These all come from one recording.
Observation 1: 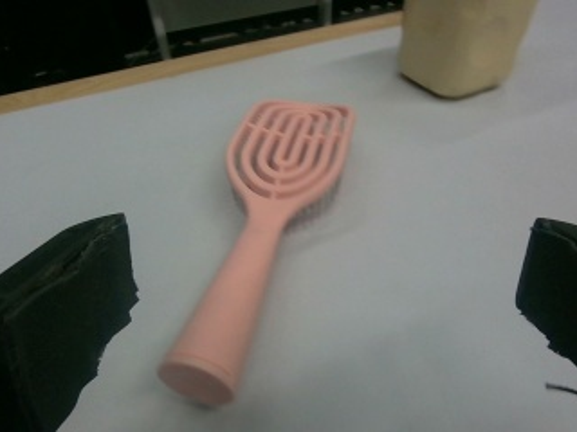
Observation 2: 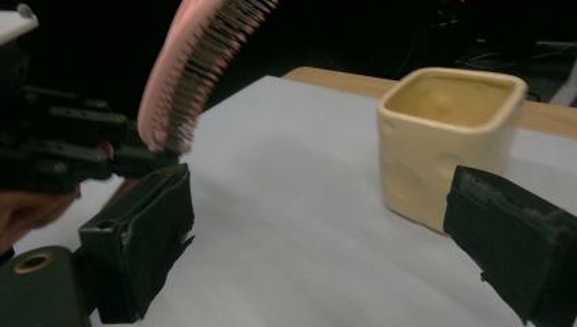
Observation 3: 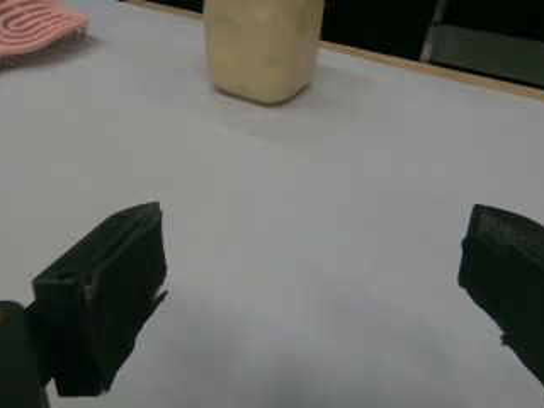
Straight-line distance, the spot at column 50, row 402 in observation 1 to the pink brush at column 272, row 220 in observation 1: 6.1 inches.
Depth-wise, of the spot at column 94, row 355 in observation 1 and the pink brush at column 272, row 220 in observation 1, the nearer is the spot at column 94, row 355 in observation 1.
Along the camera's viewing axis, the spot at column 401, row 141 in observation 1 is 11.9 inches out.
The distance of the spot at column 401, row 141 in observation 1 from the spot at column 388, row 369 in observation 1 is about 7.3 inches.
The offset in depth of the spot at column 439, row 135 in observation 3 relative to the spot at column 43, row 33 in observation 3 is -2.2 inches.
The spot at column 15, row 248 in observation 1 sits 9.3 inches from the camera.
